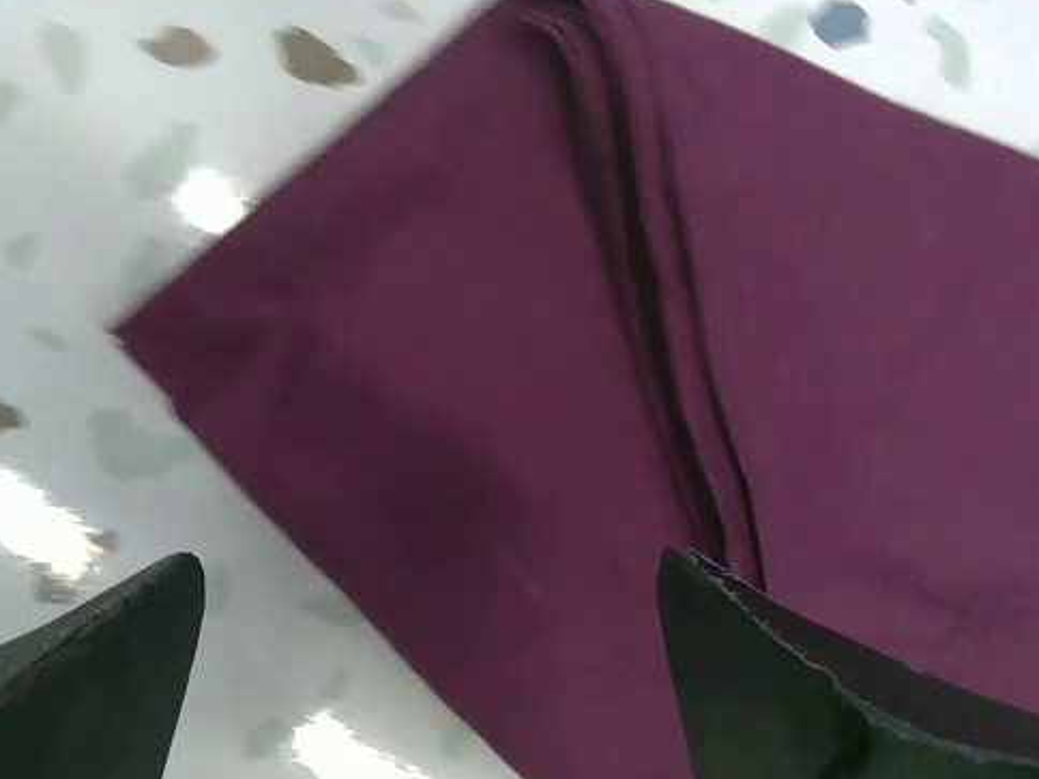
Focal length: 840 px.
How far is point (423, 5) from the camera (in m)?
0.19
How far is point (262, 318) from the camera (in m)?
0.19
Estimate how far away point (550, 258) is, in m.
0.20
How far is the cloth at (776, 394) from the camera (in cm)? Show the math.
True span ≈ 20.8 cm
Edges: (451, 703), (1027, 157)
Apparent span = √((1027 − 451)² + (703 − 157)²) = 794 px
Depth = focal length × true span ÷ apparent span = 840 × 20.8 ÷ 794 = 22.0 cm
